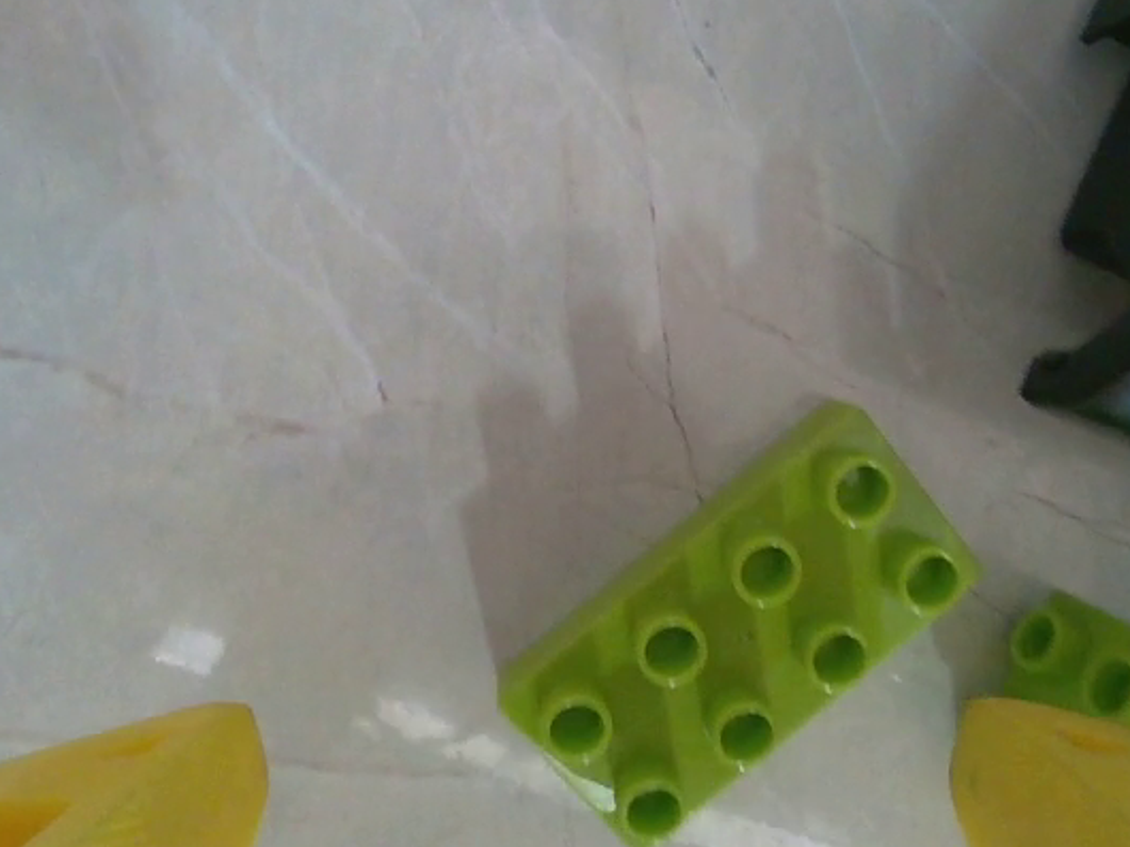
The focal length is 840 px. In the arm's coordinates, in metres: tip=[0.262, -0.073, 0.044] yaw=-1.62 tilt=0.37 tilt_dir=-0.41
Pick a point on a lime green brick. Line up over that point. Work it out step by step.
Lime green brick: at (740, 619)
Spot straight below the gripper: (586, 681)
Offset right in the picture ≈ 0.022 m
Offset up in the picture ≈ 0.007 m
Picture right, in the arm's axes = (cos(yaw), sin(yaw)) = (cos(-1.62), sin(-1.62)) = (-0.049, -0.999)
Picture up, in the arm's axes = (-sin(yaw), cos(yaw)) = (0.999, -0.049)
Move = offset right · picture right + offset up · picture up = 0.022 · (-0.049, -0.999) + 0.007 · (0.999, -0.049) = (0.006, -0.022) m
Target = tip + move = (0.262, -0.073) + (0.006, -0.022) = (0.268, -0.095) m
Distance to move = √(0.006² + (-0.022)²) = 0.023 m
Lined up before the move (within 0.02 m)? 0.023 ≥ 0.02, so no
